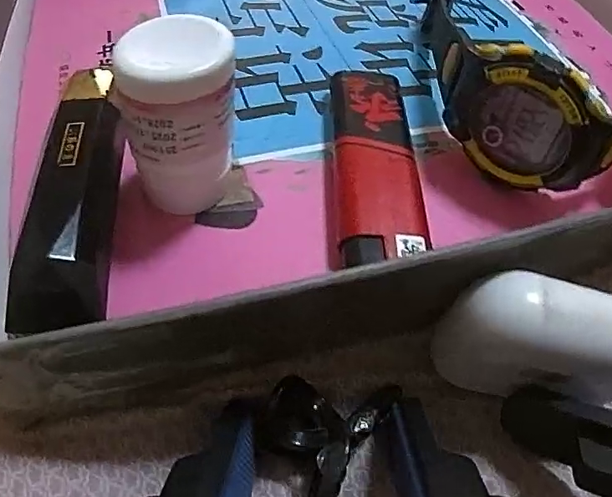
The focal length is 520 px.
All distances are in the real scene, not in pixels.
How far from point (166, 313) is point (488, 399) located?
0.266 feet

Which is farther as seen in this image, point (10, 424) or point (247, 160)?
point (247, 160)

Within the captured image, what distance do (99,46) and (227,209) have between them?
98mm

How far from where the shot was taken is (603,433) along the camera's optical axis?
9.2cm

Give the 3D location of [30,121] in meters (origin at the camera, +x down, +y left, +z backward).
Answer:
(-0.043, 0.091, -0.149)

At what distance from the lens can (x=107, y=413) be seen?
4.17 inches

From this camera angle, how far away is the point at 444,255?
9.5 centimetres

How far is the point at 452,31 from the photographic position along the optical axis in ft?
0.503

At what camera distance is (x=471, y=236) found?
137mm

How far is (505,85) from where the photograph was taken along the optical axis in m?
0.125

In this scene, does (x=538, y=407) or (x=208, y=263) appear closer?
(x=538, y=407)

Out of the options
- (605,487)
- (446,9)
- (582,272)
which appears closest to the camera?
(605,487)

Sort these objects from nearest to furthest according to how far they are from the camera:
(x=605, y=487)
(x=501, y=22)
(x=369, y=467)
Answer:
(x=605, y=487) < (x=369, y=467) < (x=501, y=22)

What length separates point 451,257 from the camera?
9.6 centimetres

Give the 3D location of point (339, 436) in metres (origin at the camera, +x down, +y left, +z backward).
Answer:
(0.041, -0.007, -0.107)

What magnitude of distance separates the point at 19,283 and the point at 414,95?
0.136 m

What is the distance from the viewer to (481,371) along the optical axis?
0.106 metres

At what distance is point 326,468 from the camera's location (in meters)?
0.102

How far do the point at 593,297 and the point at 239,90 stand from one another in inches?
4.83

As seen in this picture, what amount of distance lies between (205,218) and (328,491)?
0.242 ft

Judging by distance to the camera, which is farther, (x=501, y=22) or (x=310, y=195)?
(x=501, y=22)

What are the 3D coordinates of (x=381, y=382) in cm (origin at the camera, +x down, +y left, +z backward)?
(3.2, -1.8, -11.8)

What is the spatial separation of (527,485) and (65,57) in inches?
8.02
